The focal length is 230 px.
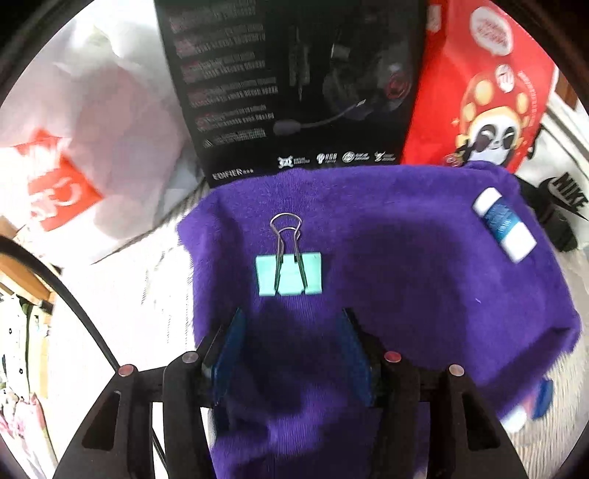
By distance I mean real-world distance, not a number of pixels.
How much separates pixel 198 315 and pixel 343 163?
0.624 ft

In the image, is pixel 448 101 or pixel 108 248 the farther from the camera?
pixel 108 248

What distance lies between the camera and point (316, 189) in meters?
0.167

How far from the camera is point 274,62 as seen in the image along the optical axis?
0.121m

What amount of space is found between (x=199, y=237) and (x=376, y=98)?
18.4cm

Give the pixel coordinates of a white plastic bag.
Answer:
(92, 147)

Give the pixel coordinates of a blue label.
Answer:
(504,223)

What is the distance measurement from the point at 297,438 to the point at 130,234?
8.47 inches

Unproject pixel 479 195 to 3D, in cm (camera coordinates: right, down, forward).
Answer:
(20.7, -6.5, 17.5)

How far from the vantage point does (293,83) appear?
0.454 feet

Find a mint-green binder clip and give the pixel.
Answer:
(289, 273)

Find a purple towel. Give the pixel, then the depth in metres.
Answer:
(405, 287), 0.144 metres

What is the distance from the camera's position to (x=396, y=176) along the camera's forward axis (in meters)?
0.167

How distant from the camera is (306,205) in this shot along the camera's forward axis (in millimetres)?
172

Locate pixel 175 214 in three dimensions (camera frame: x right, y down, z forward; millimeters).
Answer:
(-116, -40, 204)

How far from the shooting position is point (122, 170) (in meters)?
0.124

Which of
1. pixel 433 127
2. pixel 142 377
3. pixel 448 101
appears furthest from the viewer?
pixel 433 127

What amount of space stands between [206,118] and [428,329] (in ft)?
0.759

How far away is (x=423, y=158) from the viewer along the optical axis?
19.0 cm

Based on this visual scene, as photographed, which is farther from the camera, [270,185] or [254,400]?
[270,185]

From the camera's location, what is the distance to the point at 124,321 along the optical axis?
0.485 feet
